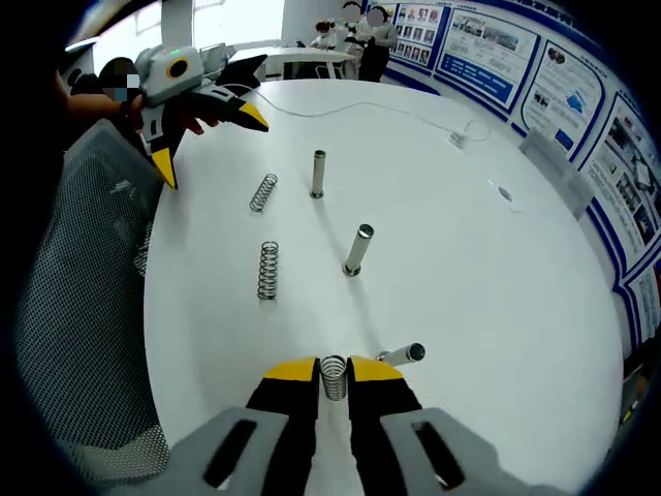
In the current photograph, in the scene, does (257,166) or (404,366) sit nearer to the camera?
(404,366)

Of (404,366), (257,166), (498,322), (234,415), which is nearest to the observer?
(234,415)

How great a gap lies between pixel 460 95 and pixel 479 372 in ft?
9.178

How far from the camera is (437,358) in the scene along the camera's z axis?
0.163m

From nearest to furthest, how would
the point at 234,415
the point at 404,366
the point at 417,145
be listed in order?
the point at 234,415, the point at 404,366, the point at 417,145

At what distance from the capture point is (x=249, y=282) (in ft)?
0.595

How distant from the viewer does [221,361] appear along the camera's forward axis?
0.142 meters

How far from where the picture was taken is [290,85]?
0.522 m

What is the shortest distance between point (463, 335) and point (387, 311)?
0.277 ft

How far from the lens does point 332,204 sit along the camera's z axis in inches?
9.58

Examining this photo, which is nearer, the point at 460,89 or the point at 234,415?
the point at 234,415

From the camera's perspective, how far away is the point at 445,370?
157 mm

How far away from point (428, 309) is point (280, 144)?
0.309 metres

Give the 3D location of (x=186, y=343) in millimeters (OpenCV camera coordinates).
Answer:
(-126, 75, 142)

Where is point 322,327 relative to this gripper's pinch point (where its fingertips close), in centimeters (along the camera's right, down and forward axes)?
(-1.4, -0.4, 4.4)

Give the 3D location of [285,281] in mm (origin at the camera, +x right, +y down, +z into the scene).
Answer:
(-43, 23, 187)

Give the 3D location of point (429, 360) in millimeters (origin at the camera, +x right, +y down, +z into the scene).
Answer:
(82, 91, 162)

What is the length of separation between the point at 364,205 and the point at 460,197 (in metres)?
0.169

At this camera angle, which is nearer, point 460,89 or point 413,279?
point 413,279

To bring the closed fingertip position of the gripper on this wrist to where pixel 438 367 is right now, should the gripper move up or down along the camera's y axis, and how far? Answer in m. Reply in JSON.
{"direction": "down", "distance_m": 0.037}

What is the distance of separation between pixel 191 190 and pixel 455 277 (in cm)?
34.1

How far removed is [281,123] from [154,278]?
338 millimetres

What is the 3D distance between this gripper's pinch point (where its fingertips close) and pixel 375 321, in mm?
60

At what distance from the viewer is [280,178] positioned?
25.9 cm

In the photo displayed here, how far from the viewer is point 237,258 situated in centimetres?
19.2

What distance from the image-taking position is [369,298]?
188 millimetres

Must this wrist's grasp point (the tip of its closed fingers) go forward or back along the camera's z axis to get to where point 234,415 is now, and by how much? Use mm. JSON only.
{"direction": "back", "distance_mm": 77}
